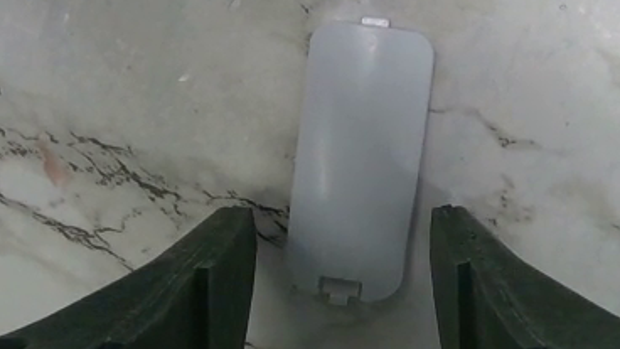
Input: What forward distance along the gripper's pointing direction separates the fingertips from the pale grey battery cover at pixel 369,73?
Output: 24 millimetres
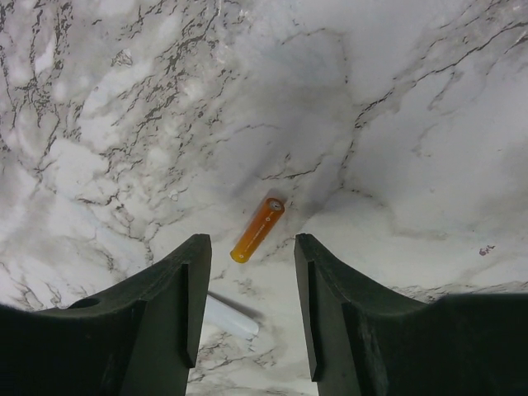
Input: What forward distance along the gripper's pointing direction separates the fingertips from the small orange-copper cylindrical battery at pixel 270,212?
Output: 15 millimetres
